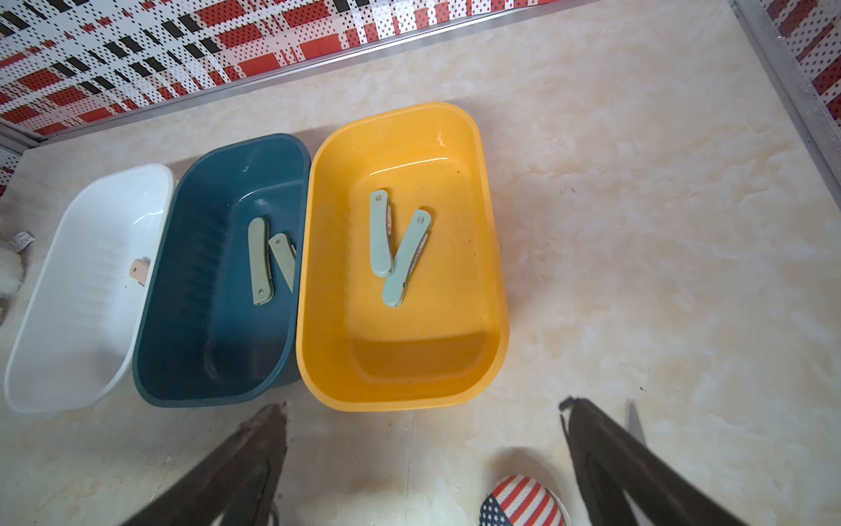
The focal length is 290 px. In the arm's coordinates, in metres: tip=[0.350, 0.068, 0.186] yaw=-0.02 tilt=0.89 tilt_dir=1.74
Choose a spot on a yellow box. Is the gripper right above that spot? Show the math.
Yellow box: at (418, 355)
Where the gripper would land: (469, 408)
Offset right in the image: about -0.043 m
Offset up in the image: about 0.042 m
Image right, in the arm's axes = (cos(yaw), sin(yaw)) = (cos(-0.02), sin(-0.02)) = (1.000, -0.020)
Image up, in the arm's axes = (-sin(yaw), cos(yaw)) = (0.020, 1.000)
Move = offset right * image right + offset up * image up = -0.043 * (1.000, -0.020) + 0.042 * (0.020, 1.000) = (-0.042, 0.043) m
Target = tip + move = (0.350, 0.068) + (-0.042, 0.043) = (0.308, 0.111) m
Distance to move = sqrt((-0.042)^2 + 0.043^2) = 0.060 m
Lined up (within 0.02 m)? 0.060 >= 0.02, so no
